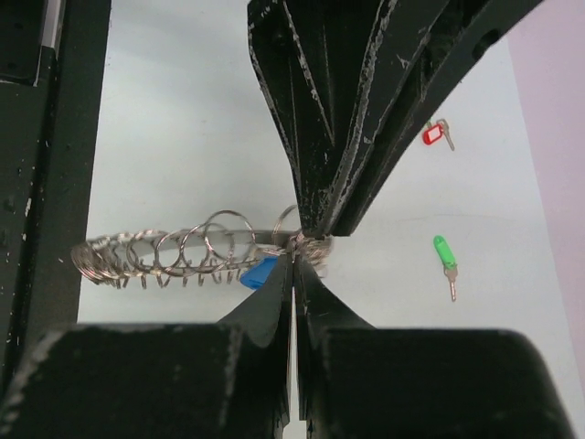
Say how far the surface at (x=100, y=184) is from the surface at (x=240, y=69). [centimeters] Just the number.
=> 20.3
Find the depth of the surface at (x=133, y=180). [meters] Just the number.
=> 0.330
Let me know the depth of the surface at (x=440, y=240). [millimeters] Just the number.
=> 486
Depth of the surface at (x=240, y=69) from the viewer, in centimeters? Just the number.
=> 40.9
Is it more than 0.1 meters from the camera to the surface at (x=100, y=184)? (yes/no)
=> Yes.
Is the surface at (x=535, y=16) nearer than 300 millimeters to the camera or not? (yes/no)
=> No.
